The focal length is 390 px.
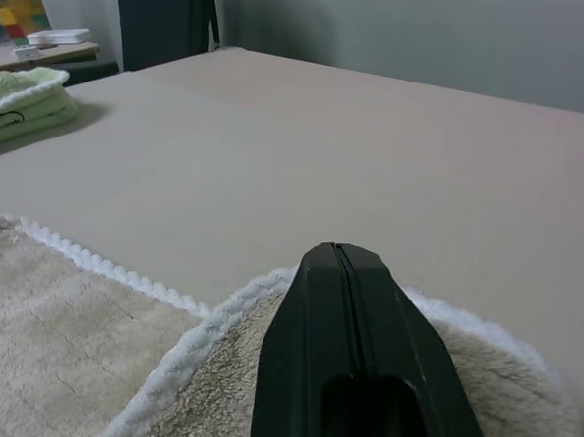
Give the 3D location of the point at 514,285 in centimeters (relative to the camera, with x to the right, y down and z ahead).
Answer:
(10.4, 3.1, 17.9)

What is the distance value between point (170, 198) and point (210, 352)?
0.184 m

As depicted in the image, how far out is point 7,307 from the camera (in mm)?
175

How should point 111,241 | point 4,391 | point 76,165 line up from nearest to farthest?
point 4,391, point 111,241, point 76,165

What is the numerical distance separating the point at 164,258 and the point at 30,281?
6.6 cm

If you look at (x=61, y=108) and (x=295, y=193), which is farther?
(x=61, y=108)

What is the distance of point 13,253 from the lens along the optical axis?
0.221 m

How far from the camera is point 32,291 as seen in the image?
7.34 inches

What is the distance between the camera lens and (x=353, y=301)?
0.069 meters

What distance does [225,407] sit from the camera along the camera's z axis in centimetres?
8.8

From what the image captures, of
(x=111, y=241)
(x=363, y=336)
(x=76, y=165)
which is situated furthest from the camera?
(x=76, y=165)

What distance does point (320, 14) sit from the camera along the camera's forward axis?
2.747 ft

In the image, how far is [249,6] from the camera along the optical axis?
0.874 meters

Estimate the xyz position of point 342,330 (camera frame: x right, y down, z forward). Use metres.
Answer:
(0.008, 0.018, 0.063)

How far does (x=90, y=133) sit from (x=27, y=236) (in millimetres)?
199

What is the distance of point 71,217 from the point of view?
25.4 centimetres

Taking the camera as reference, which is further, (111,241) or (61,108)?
(61,108)

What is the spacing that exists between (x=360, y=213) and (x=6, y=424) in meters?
0.186

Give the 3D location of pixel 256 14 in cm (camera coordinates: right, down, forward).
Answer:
(-8.2, -46.6, 87.4)

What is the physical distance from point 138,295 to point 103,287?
0.84 inches

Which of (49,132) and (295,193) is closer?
(295,193)

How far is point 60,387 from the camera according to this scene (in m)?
0.131

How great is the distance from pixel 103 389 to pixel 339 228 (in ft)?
0.466
